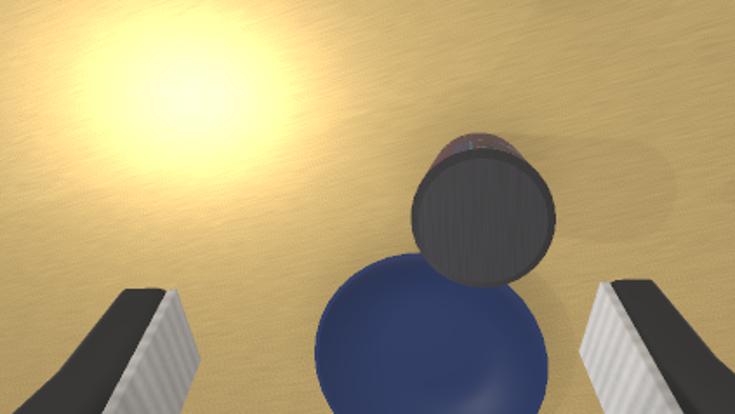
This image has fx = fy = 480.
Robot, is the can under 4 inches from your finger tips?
No.
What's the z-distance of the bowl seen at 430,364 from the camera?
About 14.1 inches.
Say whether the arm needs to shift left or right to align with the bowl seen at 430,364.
Right.
